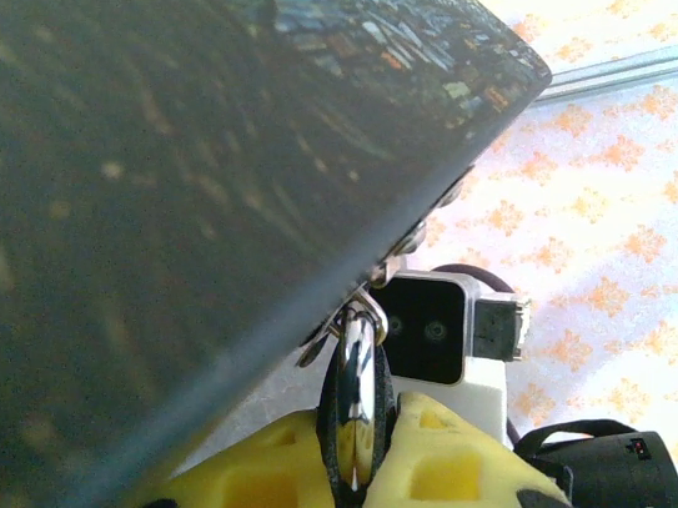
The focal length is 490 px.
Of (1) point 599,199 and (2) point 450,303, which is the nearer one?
(2) point 450,303

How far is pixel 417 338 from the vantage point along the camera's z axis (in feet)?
0.640

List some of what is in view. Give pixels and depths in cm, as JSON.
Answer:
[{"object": "padlock", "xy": [358, 410], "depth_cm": 7.8}]

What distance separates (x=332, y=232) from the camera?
0.077 meters

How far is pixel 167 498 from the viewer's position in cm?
6.3

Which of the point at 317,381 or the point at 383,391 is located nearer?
the point at 383,391

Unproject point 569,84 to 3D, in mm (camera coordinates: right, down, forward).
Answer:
(361, -265, 751)

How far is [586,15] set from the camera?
2.098 ft

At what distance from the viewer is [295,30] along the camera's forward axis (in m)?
0.093

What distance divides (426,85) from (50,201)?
0.074 m

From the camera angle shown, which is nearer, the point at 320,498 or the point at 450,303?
the point at 320,498

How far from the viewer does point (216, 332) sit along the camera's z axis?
0.210 ft

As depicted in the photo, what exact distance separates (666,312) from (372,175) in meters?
0.738

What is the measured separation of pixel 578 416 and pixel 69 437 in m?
0.745

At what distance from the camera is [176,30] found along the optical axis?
0.264ft

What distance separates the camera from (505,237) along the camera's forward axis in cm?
76.3

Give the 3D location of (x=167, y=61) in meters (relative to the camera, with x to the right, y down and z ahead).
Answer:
(-0.027, -0.030, 0.077)

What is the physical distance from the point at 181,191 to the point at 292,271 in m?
0.019
